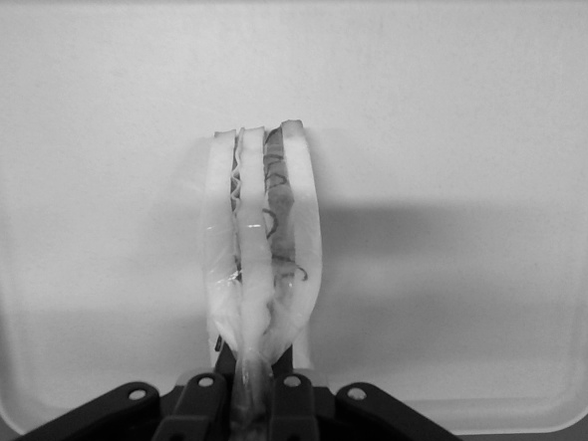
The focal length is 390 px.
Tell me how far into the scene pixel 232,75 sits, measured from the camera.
8.3 inches
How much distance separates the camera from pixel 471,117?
8.6 inches
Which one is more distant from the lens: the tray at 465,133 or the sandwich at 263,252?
the tray
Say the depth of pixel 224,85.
8.4 inches
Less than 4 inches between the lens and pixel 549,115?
no
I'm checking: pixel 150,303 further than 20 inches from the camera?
no
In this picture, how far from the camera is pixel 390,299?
9.5 inches
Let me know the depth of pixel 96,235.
8.9 inches
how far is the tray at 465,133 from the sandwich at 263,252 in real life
5.7 inches
